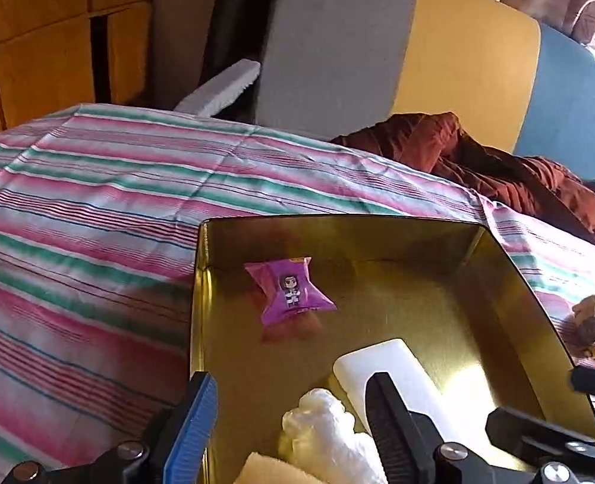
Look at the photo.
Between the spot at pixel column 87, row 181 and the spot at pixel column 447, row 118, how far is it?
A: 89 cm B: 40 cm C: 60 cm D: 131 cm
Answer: C: 60 cm
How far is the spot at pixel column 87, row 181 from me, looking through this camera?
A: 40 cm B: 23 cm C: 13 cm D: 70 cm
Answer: A: 40 cm
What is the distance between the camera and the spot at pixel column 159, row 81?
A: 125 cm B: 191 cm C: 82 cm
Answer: A: 125 cm
